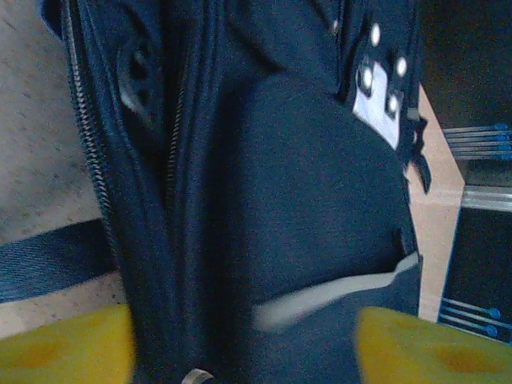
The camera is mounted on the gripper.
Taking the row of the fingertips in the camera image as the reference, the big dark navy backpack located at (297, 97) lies above it.
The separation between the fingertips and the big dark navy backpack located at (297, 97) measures 5 inches.
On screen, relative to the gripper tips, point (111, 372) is lower.
